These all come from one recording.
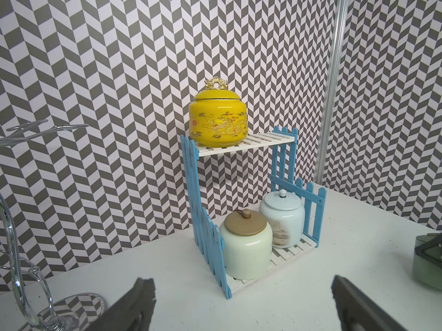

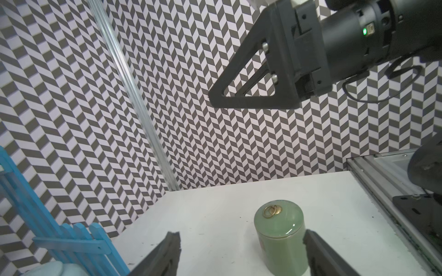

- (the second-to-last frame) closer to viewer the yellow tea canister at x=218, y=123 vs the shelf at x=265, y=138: The yellow tea canister
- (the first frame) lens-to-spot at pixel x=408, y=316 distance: 31.1 cm
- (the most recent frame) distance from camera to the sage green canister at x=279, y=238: 22.3 cm
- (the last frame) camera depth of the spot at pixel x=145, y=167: 64.2 cm
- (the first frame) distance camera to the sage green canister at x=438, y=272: 32.1 cm
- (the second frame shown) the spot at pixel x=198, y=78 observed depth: 56.6 cm
